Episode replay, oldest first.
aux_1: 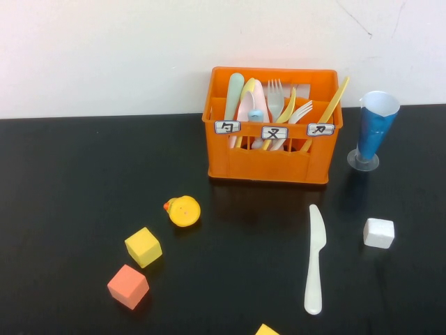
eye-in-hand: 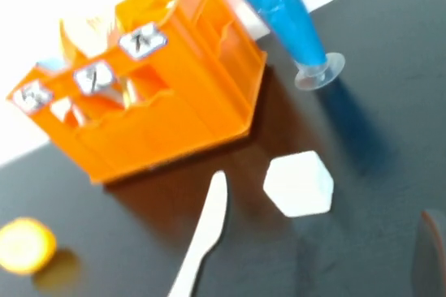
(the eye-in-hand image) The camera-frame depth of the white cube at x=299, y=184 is 319 millimeters.
